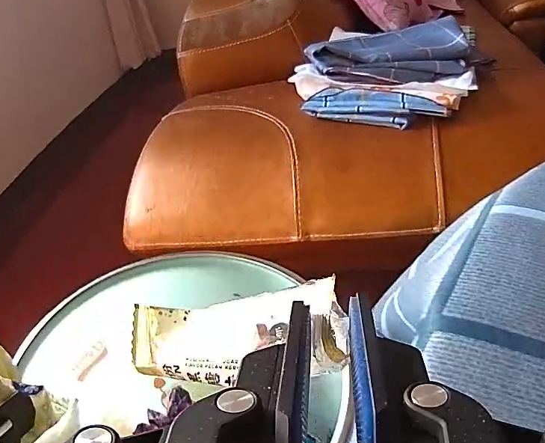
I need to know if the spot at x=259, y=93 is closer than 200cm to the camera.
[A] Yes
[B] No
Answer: [A] Yes
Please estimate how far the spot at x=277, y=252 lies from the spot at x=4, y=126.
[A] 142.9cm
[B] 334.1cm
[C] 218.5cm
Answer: [A] 142.9cm
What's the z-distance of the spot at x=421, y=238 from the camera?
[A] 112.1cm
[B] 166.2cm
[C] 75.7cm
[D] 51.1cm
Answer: [C] 75.7cm
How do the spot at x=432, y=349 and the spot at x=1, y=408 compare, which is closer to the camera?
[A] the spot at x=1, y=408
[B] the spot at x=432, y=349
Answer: [A] the spot at x=1, y=408
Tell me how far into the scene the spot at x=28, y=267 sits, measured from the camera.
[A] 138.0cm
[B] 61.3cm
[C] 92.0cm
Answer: [A] 138.0cm
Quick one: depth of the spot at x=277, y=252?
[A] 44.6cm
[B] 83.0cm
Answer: [B] 83.0cm
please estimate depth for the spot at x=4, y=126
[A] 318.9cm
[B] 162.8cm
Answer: [B] 162.8cm
